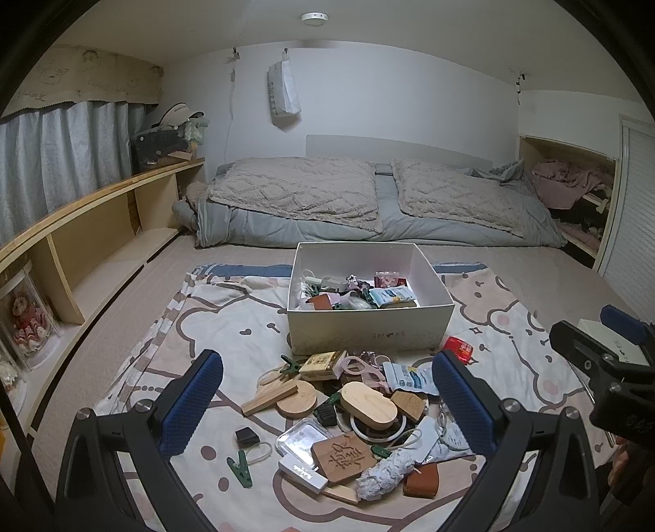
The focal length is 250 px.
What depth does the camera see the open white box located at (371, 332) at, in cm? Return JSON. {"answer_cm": 44.2}
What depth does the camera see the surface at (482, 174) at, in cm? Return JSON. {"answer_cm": 118.0}
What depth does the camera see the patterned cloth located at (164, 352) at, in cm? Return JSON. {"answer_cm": 41.2}
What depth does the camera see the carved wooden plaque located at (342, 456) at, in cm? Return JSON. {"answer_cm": 27.1}
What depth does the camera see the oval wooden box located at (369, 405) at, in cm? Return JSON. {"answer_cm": 31.8}
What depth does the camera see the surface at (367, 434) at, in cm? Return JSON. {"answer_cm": 29.5}
